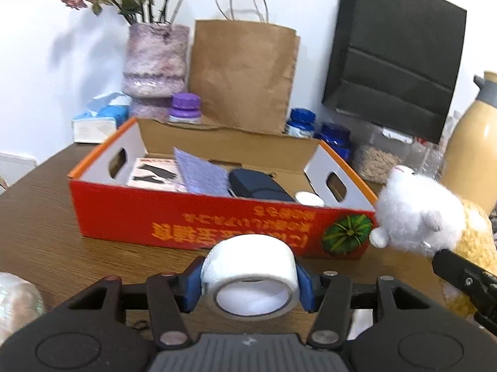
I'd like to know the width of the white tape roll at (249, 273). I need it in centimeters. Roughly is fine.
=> 5
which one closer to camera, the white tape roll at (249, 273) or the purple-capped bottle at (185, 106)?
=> white tape roll
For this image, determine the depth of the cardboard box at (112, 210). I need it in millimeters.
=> 216
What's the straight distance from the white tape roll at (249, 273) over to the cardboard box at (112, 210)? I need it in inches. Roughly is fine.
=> 6
